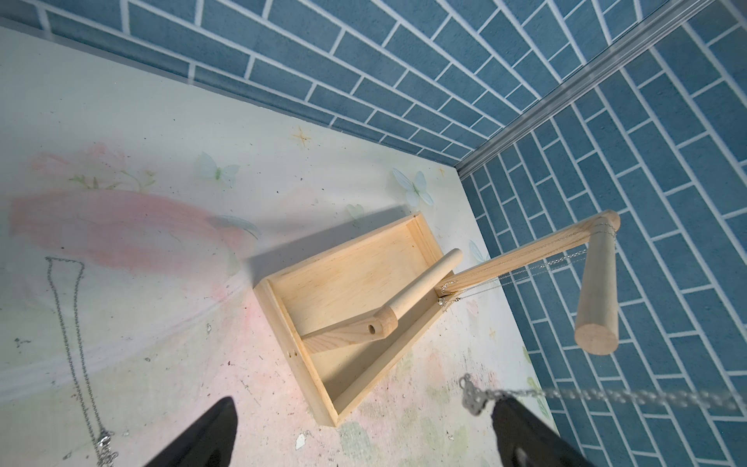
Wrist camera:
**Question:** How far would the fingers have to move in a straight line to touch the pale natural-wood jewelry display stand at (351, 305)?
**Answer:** 251mm.

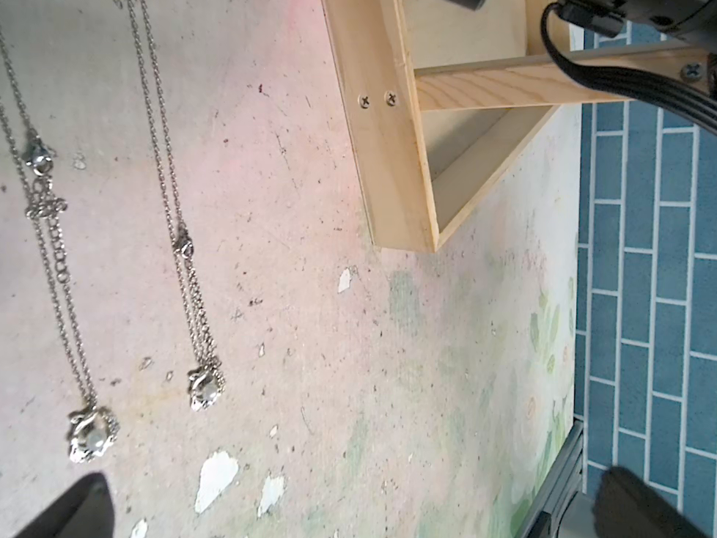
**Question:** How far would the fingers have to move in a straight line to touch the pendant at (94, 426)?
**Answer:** 99mm.

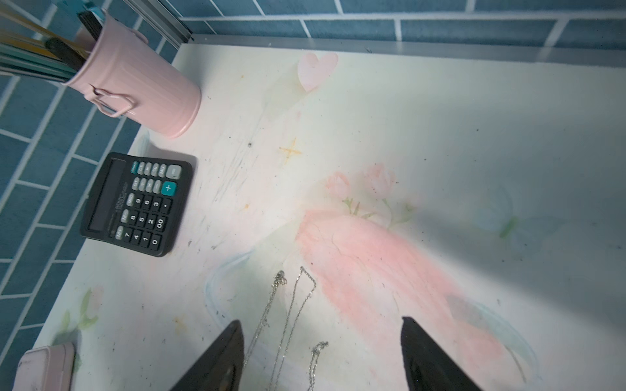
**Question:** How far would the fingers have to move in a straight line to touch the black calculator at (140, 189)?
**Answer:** 320mm.

